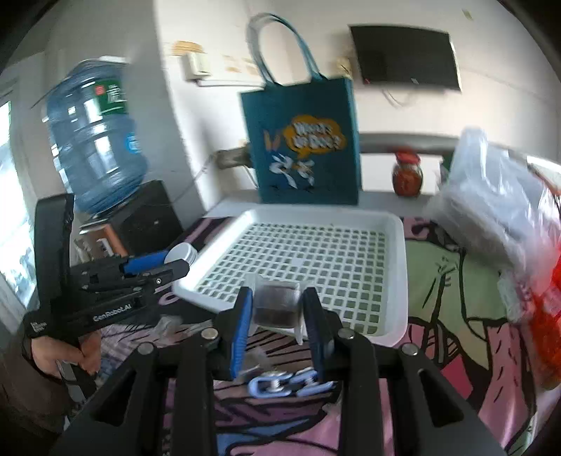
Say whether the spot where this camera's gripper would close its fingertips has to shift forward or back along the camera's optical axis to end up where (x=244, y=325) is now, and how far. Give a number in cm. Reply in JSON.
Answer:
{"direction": "back", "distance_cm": 3.9}

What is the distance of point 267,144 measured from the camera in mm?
481

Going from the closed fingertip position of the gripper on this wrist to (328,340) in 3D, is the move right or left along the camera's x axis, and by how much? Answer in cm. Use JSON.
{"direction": "right", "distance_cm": 1.8}

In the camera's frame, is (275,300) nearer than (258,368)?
Yes

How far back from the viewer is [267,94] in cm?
41.1

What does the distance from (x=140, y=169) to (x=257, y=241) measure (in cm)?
38.2

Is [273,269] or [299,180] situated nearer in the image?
[273,269]

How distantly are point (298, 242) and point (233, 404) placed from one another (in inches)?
10.55

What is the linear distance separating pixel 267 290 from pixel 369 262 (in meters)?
0.219

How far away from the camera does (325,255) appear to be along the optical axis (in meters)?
0.325

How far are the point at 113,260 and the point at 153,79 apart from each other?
522 millimetres

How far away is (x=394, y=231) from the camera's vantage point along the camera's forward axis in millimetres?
305

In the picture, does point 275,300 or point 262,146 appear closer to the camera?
point 275,300

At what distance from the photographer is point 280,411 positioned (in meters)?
0.158

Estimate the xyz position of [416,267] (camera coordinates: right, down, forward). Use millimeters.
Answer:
(207, 46, 272)

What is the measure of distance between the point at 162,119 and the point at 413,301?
682 millimetres

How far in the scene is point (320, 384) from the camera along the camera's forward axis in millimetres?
162

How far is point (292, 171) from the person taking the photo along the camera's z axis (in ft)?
1.640

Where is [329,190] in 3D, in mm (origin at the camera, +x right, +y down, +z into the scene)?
(119, -108, 483)

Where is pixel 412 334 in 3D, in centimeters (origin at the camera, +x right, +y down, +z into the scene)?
(15.3, 11.1, 19.2)

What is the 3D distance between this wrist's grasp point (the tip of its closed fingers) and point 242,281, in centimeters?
19.2

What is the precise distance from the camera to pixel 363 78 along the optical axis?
1.044 metres

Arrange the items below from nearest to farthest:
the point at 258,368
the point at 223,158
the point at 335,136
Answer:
the point at 258,368 < the point at 335,136 < the point at 223,158

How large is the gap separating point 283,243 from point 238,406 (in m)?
0.266

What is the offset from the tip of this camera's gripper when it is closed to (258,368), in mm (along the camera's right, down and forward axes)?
(-21, 99, 61)

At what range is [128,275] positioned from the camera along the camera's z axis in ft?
0.648

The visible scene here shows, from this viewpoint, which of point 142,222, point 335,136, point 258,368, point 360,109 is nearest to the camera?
point 258,368
